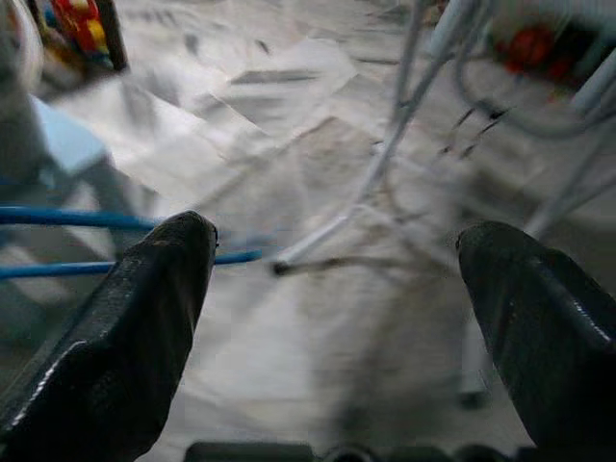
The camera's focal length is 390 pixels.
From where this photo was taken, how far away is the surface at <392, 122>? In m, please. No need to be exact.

0.80

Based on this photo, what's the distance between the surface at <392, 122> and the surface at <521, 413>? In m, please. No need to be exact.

0.78

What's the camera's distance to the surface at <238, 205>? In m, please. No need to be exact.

1.01

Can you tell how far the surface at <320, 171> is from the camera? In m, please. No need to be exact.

1.13

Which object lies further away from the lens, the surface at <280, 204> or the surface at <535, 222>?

surface at <280, 204>

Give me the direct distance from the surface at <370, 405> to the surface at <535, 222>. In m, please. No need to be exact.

0.47

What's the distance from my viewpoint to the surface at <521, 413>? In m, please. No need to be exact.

0.08

